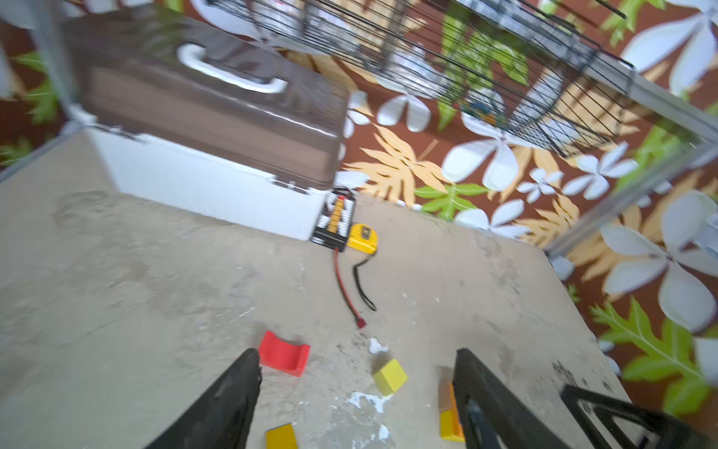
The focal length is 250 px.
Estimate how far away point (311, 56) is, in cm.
45.1
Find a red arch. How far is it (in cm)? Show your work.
Location: (283, 354)
Opposite edges: (259, 346), (307, 363)
Size in the image = √((307 − 259)² + (363 − 346)²) = 51 px
Actual size ≈ 6.2 cm
Depth = focal length × actual size / size in the image = 250 × 6.2 / 51 = 30.4 cm
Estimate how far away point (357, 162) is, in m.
0.595
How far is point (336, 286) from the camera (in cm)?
43.0
